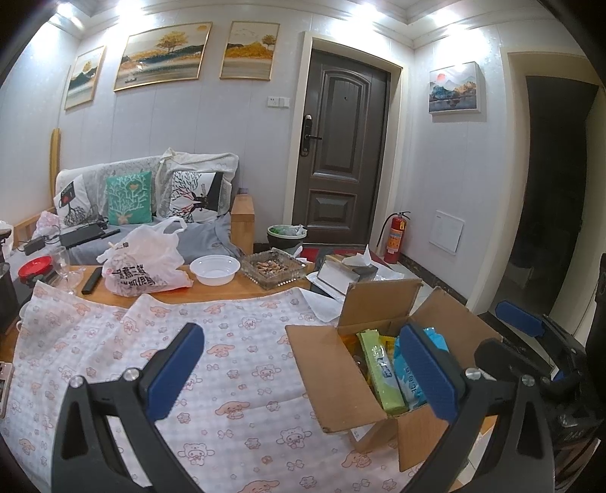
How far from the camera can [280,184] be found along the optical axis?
1819mm

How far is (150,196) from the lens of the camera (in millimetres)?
1411

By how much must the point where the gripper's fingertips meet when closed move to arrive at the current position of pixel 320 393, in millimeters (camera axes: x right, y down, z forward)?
(18, 97, 65)

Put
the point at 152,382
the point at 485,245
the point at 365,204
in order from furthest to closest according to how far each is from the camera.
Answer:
the point at 365,204
the point at 485,245
the point at 152,382

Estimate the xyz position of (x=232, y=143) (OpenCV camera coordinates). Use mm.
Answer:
(-536, -875, 1579)

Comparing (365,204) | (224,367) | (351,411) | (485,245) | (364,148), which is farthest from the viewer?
(365,204)

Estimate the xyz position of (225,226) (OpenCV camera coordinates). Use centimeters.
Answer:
(-46.2, -18.0, 134.3)

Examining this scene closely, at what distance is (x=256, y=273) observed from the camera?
1.987ft

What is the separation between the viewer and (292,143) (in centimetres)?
170.2

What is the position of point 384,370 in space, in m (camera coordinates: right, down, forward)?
(0.102, 0.141, 0.252)

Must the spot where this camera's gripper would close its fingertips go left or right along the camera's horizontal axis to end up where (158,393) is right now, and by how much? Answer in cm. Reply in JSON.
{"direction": "left", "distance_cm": 5.3}

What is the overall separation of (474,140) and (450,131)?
0.884ft

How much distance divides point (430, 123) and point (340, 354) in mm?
2156

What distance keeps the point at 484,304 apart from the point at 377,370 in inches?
65.89

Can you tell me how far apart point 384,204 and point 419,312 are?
6.668 ft

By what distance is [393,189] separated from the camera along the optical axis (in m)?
2.08

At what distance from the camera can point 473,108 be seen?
1.07 m

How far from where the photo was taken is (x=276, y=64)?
1.38 m

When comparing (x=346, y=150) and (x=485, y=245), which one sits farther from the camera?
(x=346, y=150)

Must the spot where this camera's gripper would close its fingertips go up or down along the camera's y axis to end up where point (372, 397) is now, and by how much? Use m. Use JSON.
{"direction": "down", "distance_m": 0.111}

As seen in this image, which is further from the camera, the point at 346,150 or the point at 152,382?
the point at 346,150

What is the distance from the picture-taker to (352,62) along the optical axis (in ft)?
5.48

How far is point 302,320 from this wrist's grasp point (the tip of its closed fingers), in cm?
38.7

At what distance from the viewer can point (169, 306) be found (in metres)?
0.46

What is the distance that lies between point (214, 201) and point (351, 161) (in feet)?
4.46

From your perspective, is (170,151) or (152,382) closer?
(152,382)

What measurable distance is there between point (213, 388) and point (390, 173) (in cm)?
225.3
